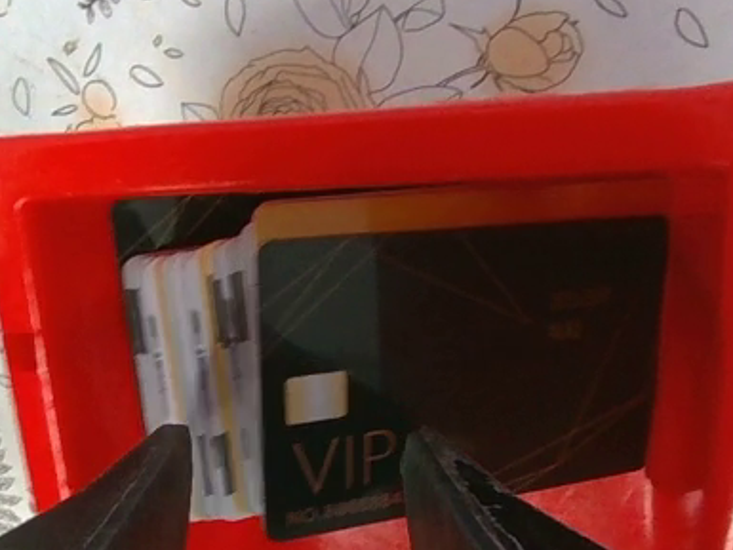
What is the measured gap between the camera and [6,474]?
23.8 centimetres

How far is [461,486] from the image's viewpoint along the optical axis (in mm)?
108

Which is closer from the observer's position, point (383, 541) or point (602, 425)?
point (602, 425)

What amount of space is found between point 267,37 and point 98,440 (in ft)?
0.325

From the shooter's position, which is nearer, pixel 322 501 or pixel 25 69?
pixel 322 501

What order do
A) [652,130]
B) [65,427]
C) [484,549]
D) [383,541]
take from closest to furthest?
[484,549], [652,130], [65,427], [383,541]

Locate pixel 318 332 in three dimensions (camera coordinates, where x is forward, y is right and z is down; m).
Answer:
(0.144, -0.009, 0.010)

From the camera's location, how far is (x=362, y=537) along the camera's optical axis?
212mm

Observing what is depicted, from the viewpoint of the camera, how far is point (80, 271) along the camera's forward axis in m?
0.142

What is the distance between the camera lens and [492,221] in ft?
0.472

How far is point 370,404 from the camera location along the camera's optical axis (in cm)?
15.0

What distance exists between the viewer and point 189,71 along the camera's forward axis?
0.197 m

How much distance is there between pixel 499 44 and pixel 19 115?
121 millimetres

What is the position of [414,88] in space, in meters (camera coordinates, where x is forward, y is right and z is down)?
(0.186, 0.010, -0.041)

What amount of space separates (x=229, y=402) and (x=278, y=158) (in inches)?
1.81

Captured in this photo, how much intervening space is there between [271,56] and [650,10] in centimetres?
8.1

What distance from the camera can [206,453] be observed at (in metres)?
0.150

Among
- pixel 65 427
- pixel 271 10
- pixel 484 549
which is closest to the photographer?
pixel 484 549

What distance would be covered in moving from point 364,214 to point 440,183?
0.044 feet

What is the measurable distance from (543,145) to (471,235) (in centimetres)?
2.5

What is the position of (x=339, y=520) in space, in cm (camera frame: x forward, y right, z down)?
(15.3, -0.5, 4.7)

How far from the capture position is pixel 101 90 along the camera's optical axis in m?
0.203

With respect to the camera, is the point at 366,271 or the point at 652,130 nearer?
the point at 652,130
